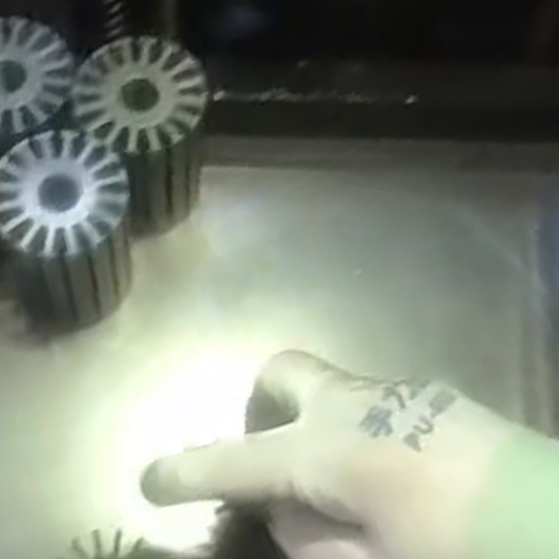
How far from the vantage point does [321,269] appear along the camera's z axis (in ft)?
1.76

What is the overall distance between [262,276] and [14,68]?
0.15m

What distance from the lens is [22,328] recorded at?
508mm

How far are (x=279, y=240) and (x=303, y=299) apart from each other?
3.0 centimetres

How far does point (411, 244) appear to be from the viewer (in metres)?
0.54

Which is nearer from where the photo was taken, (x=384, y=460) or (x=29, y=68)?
(x=384, y=460)

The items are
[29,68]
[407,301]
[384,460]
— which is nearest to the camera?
[384,460]

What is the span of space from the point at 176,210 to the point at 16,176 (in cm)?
8.6

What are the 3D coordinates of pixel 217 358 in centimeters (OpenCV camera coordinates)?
(-2.8, 3.5, 52.1)

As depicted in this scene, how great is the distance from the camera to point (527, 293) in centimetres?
53.5

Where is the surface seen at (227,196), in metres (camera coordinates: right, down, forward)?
(-0.024, -0.038, 0.543)

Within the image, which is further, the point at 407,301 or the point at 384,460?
the point at 407,301

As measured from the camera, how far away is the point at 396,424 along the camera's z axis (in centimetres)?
37.4

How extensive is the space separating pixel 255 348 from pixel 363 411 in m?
0.15

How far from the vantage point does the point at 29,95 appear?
0.46 meters

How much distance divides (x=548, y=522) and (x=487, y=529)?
0.02 meters

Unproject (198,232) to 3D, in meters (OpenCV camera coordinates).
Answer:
(-0.037, -0.022, 0.534)

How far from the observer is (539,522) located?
0.36 meters

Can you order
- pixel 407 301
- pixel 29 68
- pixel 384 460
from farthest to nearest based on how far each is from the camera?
1. pixel 407 301
2. pixel 29 68
3. pixel 384 460

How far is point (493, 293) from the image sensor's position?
1.760 feet

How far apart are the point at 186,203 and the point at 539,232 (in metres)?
0.16

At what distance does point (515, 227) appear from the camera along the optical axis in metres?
0.54
